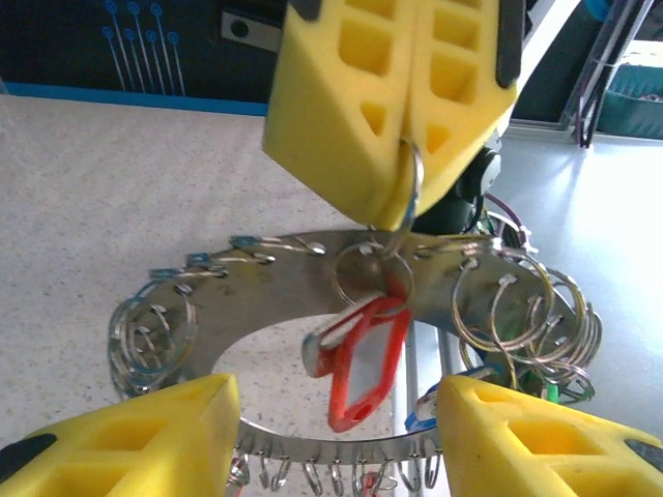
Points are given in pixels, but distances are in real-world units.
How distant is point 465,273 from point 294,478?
0.236 meters

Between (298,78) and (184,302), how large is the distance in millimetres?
58

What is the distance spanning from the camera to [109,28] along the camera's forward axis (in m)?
0.646

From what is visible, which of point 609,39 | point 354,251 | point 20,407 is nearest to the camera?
point 354,251

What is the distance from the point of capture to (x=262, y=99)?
700 mm

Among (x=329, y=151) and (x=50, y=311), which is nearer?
(x=329, y=151)

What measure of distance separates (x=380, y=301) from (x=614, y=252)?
1.538 ft

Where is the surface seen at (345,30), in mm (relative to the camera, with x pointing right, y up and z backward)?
(3, 41, -76)

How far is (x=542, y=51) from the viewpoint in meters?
0.343

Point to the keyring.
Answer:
(280,271)

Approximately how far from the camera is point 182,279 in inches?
3.71

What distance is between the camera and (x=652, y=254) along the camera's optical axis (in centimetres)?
44.7

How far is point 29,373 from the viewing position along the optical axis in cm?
31.4

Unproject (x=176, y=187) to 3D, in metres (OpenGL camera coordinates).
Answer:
(-0.192, 0.075, -0.500)

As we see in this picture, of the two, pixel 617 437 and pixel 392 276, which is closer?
pixel 617 437

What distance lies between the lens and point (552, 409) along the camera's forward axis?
72 mm

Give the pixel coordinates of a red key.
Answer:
[368, 357]

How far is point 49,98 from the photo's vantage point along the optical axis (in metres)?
0.684

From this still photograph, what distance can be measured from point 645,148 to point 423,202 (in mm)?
739
